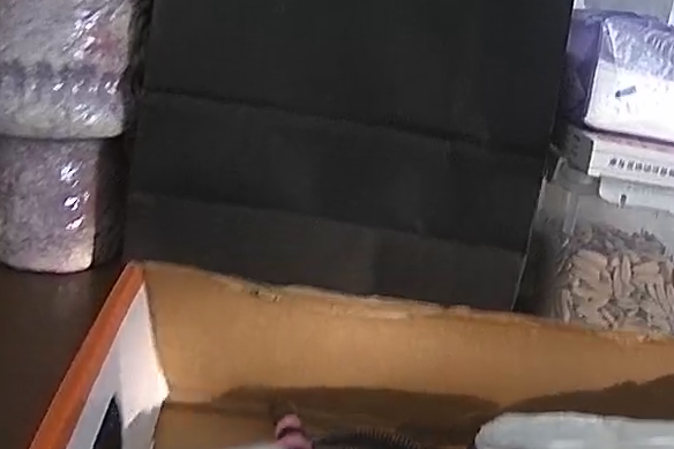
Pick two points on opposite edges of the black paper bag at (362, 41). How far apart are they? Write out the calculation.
Physical size ≈ 24.8 cm
Edge pixels: (153, 8), (560, 74)
Apparent size = sqrt((560 - 153)^2 + (74 - 8)^2) = 412 px
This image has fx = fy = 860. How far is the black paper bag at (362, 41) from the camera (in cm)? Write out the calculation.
Distance from the camera = focal length * physical size / apparent size = 860 * 24.8 / 412 = 51.8 cm
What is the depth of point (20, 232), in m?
0.550
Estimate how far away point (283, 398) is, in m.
0.409
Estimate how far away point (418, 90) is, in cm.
50.3
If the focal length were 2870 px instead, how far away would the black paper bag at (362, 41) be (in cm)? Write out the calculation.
Distance from the camera = focal length * physical size / apparent size = 2870 * 24.8 / 412 = 172.8 cm
